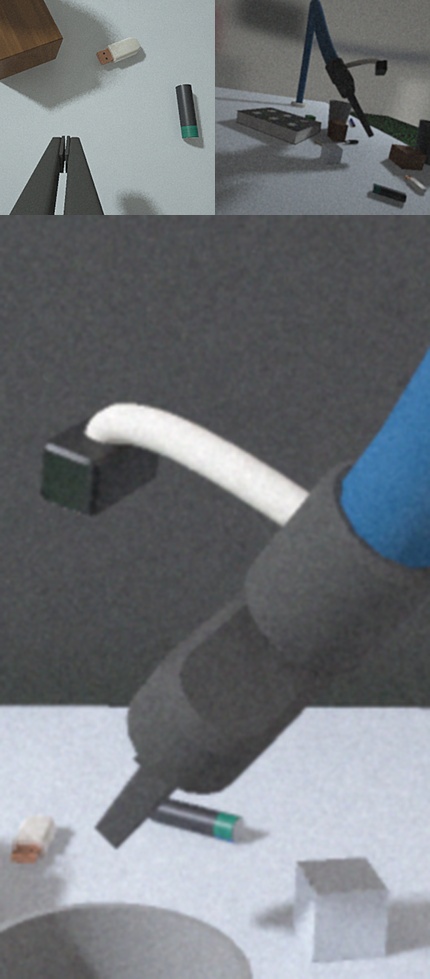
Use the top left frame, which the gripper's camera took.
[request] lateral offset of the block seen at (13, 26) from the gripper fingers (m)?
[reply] left: 0.041
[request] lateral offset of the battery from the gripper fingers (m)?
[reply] right: 0.105
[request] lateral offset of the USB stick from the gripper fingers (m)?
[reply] right: 0.042
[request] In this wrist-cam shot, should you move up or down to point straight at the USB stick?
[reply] up
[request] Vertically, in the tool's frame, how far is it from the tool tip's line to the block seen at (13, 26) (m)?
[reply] up: 0.059
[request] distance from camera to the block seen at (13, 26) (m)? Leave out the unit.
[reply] 0.176
